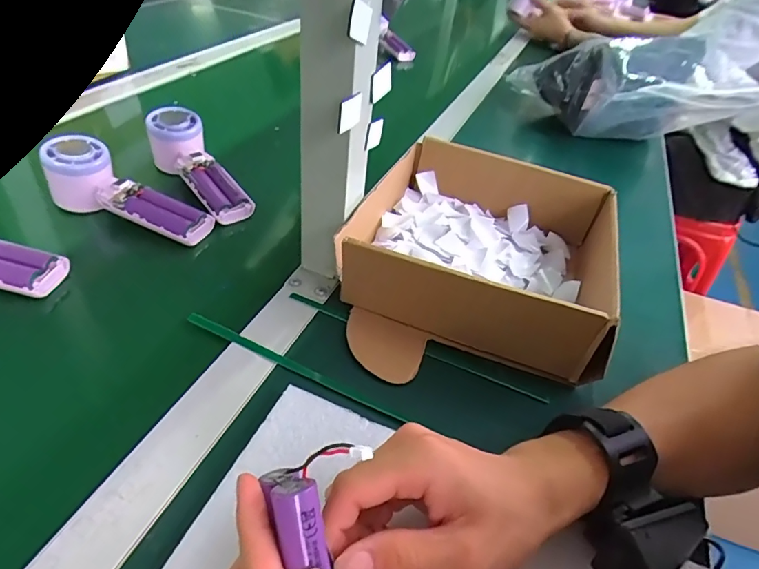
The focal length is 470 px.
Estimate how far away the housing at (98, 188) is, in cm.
46.0
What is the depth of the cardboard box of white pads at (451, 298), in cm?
43.3
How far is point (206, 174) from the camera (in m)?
0.489
